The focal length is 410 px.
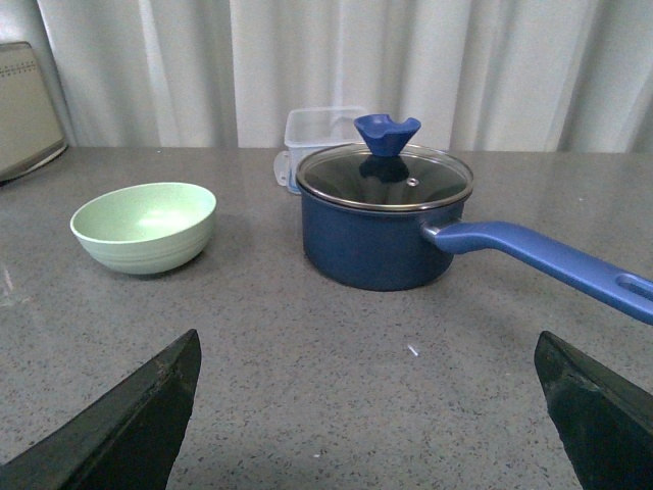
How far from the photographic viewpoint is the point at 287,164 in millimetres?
639

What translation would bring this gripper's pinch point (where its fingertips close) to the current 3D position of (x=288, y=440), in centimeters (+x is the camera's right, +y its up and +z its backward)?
(-3.2, -9.5, -14.8)

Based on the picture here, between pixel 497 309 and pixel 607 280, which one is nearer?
pixel 607 280

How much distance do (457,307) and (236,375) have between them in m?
0.20

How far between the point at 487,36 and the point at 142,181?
0.61m

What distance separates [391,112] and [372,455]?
2.081 feet

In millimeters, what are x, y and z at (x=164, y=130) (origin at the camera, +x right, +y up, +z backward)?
(-300, 222, -748)

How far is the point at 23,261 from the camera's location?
42.0cm

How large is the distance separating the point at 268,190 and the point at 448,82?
0.37m

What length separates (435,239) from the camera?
12.91 inches

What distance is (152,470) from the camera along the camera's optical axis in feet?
0.26

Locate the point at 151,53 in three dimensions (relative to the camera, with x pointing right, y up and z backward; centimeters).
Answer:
(-29.4, 32.9, -67.5)

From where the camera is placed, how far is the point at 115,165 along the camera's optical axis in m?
0.67

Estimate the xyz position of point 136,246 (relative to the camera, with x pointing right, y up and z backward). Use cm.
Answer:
(-16.5, 0.3, -35.0)

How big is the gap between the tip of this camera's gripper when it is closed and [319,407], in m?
0.19

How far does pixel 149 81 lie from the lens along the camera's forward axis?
27.83 inches

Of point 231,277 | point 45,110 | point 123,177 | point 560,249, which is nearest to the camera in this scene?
point 560,249

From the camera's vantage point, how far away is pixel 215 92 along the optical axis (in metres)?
0.73

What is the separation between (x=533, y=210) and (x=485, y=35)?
33.7cm

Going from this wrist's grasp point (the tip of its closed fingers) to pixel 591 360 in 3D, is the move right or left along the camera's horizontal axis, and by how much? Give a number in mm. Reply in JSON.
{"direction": "right", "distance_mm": 49}

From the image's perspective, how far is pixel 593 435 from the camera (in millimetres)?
81

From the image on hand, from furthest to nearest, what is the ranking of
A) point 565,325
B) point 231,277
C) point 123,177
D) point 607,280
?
point 123,177 > point 231,277 > point 565,325 > point 607,280

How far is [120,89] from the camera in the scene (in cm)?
72.5

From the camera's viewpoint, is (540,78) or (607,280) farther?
(540,78)

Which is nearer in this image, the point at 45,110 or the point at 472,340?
the point at 472,340

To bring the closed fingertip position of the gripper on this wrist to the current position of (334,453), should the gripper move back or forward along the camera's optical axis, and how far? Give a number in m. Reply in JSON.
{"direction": "forward", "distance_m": 0.140}

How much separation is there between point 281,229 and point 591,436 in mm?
420
